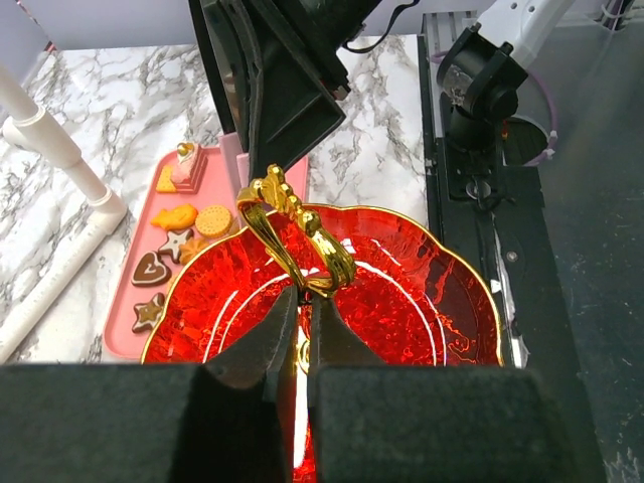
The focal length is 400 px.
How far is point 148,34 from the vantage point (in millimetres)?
765

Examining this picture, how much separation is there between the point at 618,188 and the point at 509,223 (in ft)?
0.487

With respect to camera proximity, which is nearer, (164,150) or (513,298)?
(513,298)

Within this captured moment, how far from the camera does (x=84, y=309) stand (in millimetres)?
476

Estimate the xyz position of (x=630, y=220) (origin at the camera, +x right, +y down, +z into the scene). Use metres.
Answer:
(0.362, -0.030, 0.463)

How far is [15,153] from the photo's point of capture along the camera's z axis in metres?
0.632

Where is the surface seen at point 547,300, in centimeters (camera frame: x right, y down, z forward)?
(24.2, 5.9, 42.5)

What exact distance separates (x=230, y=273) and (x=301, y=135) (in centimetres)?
11.3

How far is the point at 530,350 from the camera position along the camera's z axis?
1.314 ft

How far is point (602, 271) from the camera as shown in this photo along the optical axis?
43.5 cm

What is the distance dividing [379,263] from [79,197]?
20.80 inches

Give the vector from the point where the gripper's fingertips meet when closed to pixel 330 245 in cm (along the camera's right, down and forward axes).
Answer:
(0.8, -1.9, -2.5)

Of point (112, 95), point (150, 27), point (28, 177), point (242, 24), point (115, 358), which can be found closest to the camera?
point (242, 24)

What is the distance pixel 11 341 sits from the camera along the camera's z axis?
44.0 centimetres

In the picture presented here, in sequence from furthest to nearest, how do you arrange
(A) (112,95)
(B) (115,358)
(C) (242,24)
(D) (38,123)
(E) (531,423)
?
(A) (112,95)
(B) (115,358)
(D) (38,123)
(C) (242,24)
(E) (531,423)

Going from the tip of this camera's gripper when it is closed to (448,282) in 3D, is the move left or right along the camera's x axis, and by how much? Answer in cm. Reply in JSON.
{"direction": "right", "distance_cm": 7.0}

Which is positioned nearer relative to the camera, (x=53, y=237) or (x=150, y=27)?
(x=53, y=237)

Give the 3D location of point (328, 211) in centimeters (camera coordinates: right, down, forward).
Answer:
(0.2, -1.9, 22.3)

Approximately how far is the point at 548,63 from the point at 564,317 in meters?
0.428

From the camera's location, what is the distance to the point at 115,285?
48.9 centimetres

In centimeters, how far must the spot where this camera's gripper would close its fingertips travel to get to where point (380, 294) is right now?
7.2

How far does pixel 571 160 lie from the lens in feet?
1.691

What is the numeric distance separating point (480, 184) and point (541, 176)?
0.083 m

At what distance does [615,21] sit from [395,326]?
2.396 feet

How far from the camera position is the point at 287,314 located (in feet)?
0.373

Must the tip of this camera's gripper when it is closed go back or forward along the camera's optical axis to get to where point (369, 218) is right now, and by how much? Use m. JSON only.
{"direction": "forward", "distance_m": 0.072}

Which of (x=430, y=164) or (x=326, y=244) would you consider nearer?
(x=326, y=244)
